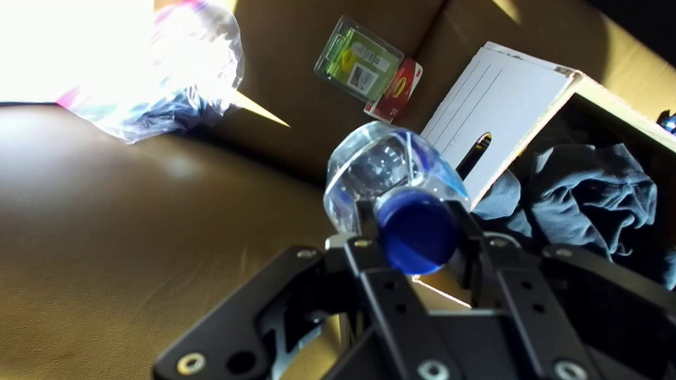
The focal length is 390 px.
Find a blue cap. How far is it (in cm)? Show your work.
Position in the image: (416, 220)
Endpoints: (411, 188), (424, 274)
Size in the image = √((424 − 411)² + (274 − 188)²) = 87 px
Physical size ≈ 3.5 cm
Depth = focal length × physical size / size in the image = 390 × 3.5 / 87 = 15.7 cm
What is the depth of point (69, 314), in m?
0.339
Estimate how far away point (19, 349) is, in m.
0.310
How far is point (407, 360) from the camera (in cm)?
7.2
